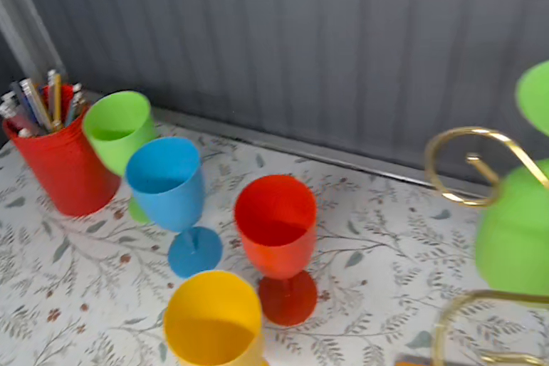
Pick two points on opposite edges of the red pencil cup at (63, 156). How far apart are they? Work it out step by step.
Actual size: about 8.3 cm
Endpoints: (36, 176), (87, 141)
Apparent size = sqrt((87 - 36)^2 + (176 - 141)^2) = 62 px
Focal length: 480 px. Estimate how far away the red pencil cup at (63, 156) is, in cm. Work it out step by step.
Depth = focal length * actual size / apparent size = 480 * 8.3 / 62 = 64.3 cm
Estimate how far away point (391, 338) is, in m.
0.543
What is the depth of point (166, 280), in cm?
62.5
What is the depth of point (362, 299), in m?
0.578
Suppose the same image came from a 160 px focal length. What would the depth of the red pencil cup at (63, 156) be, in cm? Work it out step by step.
Depth = focal length * actual size / apparent size = 160 * 8.3 / 62 = 21.4 cm
